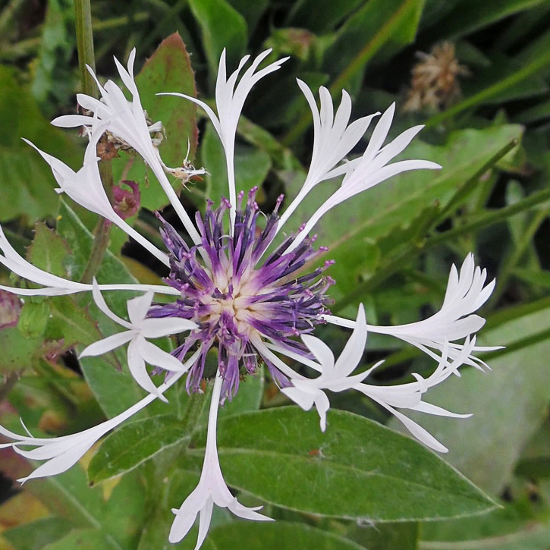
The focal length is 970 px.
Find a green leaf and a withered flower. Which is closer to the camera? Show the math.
Green leaf: at (341, 468), depth ≈ 13.5 cm
Withered flower: at (435, 80), depth ≈ 22.4 cm
Comparison: 13.5 < 22.4
Closer: green leaf
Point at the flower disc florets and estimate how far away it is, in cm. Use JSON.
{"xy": [242, 290], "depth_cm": 12.8}
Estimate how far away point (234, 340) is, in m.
0.121
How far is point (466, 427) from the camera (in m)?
0.209
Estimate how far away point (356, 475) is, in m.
0.134
